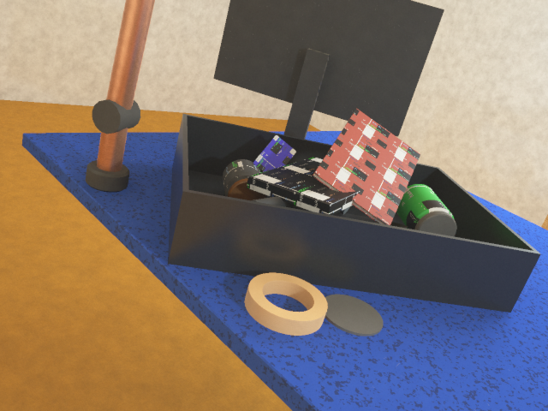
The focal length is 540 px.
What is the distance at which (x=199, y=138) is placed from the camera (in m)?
1.129

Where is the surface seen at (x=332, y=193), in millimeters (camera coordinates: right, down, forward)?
(100, -21, 920)

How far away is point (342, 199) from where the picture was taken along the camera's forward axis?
2.949 feet

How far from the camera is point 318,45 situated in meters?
1.352

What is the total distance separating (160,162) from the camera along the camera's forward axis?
1.162 meters

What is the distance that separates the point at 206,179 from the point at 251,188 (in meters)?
0.213

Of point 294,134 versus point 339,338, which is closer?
point 339,338

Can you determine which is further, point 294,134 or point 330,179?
point 294,134

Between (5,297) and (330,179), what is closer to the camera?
(330,179)

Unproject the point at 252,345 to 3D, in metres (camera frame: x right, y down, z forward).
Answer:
(-0.027, 0.176, 0.677)

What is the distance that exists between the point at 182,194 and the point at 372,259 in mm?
315

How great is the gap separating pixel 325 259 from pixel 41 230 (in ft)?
6.277

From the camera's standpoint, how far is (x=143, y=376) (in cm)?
175.6

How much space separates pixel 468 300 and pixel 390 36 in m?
0.693

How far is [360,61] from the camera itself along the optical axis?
1.340 metres

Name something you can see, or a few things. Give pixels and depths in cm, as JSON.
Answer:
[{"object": "card", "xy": [275, 155], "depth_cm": 108.7}, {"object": "monitor", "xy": [330, 56], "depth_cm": 135.4}, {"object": "jar", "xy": [425, 211], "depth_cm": 97.8}, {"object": "box", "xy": [300, 187], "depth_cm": 92.4}]

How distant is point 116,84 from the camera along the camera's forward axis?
0.898 m

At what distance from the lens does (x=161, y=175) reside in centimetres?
109.5
